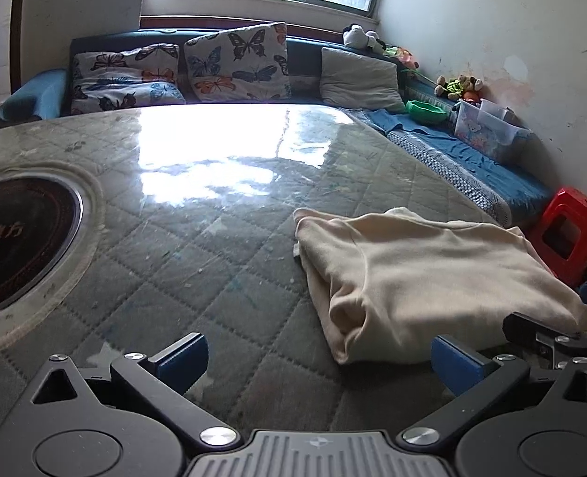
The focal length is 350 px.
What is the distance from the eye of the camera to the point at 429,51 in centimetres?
228.2

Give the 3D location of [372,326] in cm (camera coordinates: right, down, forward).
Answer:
(4.2, 4.7, 17.8)

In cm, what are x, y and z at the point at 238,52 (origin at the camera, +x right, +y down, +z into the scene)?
(-32.5, -104.9, 174.5)

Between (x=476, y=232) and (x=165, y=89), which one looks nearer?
(x=476, y=232)

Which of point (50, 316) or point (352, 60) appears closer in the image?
point (50, 316)

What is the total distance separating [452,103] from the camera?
1.984 meters

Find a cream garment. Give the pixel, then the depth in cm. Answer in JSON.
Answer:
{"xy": [431, 284], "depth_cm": 23.9}

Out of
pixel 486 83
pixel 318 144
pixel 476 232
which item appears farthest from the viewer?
pixel 486 83

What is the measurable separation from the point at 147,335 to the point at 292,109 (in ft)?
1.813

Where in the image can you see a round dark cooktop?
(5, 246)

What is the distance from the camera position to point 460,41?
199.0 centimetres

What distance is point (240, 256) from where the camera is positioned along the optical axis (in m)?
0.267

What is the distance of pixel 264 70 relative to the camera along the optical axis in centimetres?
184.3

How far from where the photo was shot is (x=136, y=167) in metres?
0.367

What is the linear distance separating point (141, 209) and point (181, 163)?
0.108 m

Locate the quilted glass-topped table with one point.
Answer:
(206, 214)

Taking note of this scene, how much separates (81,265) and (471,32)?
2610 millimetres

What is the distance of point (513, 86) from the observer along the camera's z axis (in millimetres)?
1704

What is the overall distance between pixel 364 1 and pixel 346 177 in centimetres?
315.6

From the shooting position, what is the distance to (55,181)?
32.5 centimetres
